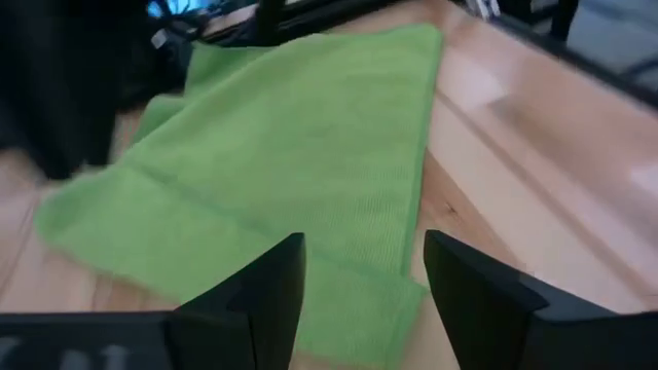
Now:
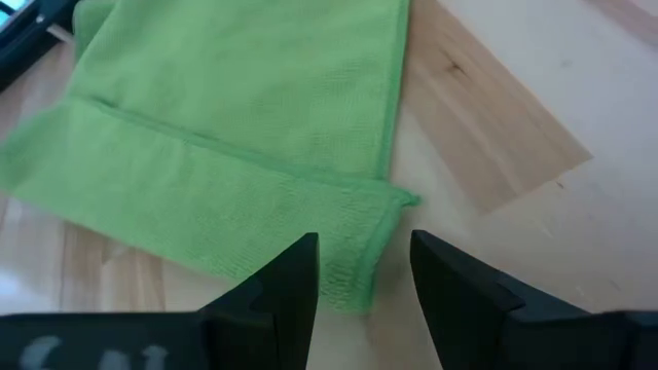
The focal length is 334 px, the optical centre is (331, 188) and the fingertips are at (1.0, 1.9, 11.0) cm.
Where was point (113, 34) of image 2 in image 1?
[177, 126]
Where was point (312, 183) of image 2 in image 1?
[349, 272]
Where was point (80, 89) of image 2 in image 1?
[136, 162]
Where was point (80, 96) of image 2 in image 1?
[134, 168]
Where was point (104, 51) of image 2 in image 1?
[166, 137]
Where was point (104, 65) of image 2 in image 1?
[164, 147]
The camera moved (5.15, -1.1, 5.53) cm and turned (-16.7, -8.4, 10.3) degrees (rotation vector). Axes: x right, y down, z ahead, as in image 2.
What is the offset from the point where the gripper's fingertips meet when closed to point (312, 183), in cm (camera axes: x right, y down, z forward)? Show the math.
In image 1: (349, 272)
Lens distortion: small
Corrected for the turn = (349, 272) rotated by (16.7, 8.4, -10.3) degrees = (404, 165)
Parallax in x = 404 − 312 = 92 px
Pixels from centre = 404 − 331 = 73 px
Depth = (focal length × move right − pixels from centre × move ahead) ÷ parallax = (334 × 5.15 − 73 × 5.53) ÷ 92 = (1720.1 − 403.69) ÷ 92 = 1316.41 ÷ 92 = 14.3 cm
Right of the camera = (x − centre x) × depth ÷ focal length = (312 − 331) × 14.3 ÷ 334 = -0.8 cm
Down from the camera = (y − centre y) × depth ÷ focal length = (183 − 188) × 14.3 ÷ 334 = -0.2 cm
From the fingertips = (right, down, depth) − fingertips = (-0.8, -0.2, 14.3) − (1.0, 1.9, 11.0) = (-1.8, -2.1, 3.3) cm
Is that point where the fingertips would close? no
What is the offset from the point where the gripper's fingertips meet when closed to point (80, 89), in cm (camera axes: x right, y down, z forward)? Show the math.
In image 1: (136, 162)
Lens distortion: small
Corrected for the turn = (136, 162) rotated by (16.7, 8.4, -10.3) degrees = (179, 96)
Parallax in x = 179 − 80 = 99 px
Pixels from centre = 179 − 331 = -152 px
Depth = (focal length × move right − pixels from centre × move ahead) ÷ parallax = (334 × 5.15 − (-152) × 5.53) ÷ 99 = (1720.1 − (-840.56)) ÷ 99 = 2560.66 ÷ 99 = 25.9 cm
Right of the camera ≈ -19.8 cm
Down from the camera ≈ -7.7 cm
From the fingertips = (right, down, depth) − fingertips = (-19.8, -7.7, 25.9) − (1.0, 1.9, 11.0) = (-20.8, -9.6, 14.9) cm
Is that point where the fingertips would close? no
